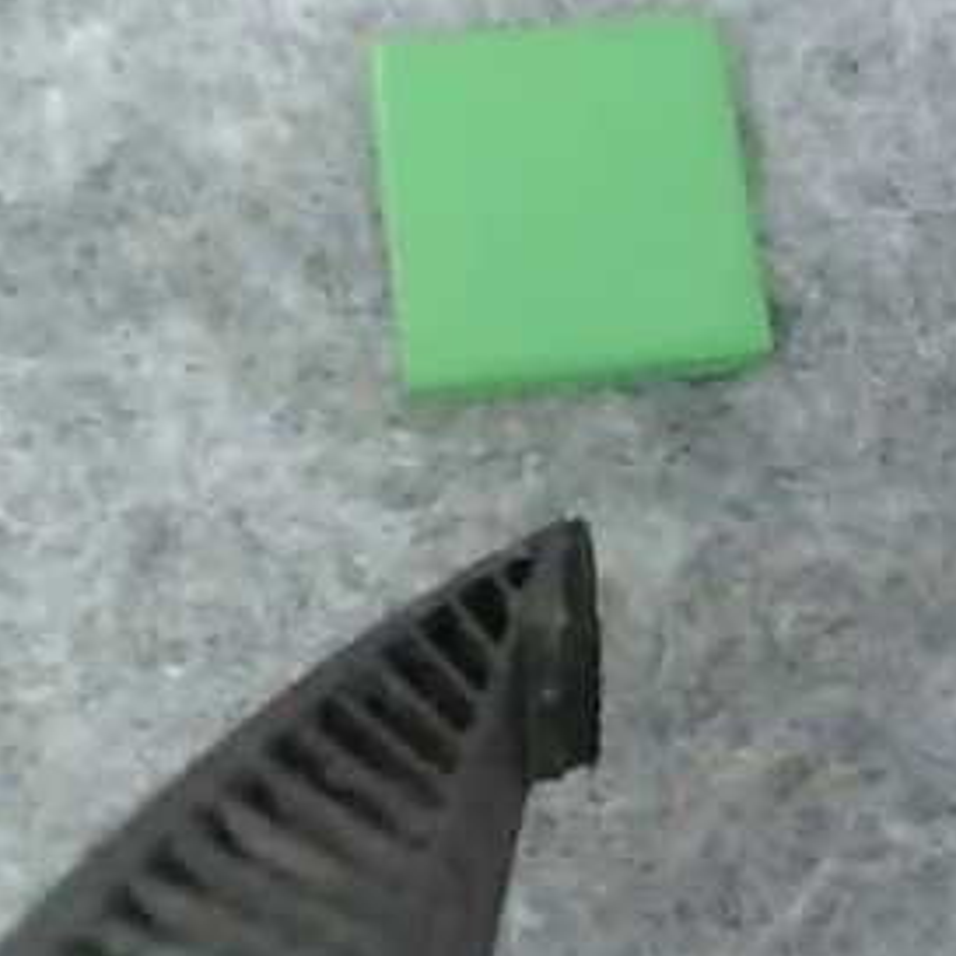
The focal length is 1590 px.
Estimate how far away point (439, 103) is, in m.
0.16
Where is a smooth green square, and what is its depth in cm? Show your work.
Location: (569, 204)
Edge pixels: (384, 219), (750, 186)
Size in the image = √((750 - 384)² + (219 - 186)²) = 367 px
Real size ≈ 3.6 cm
Distance = focal length × real size / size in the image = 1590 × 3.6 / 367 = 15.6 cm
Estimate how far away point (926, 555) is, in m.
0.16
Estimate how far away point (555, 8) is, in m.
0.17
